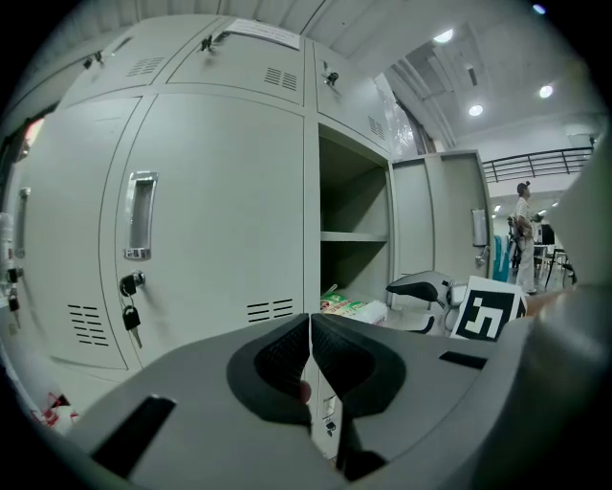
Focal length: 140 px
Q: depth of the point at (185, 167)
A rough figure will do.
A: 13 cm
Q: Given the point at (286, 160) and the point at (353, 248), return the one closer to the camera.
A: The point at (286, 160)
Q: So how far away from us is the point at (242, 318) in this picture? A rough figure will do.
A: 17 cm
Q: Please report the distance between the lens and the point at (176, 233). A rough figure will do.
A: 13 cm
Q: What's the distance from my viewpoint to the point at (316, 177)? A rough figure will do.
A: 23 cm
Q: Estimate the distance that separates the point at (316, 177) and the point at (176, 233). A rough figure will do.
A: 21 cm
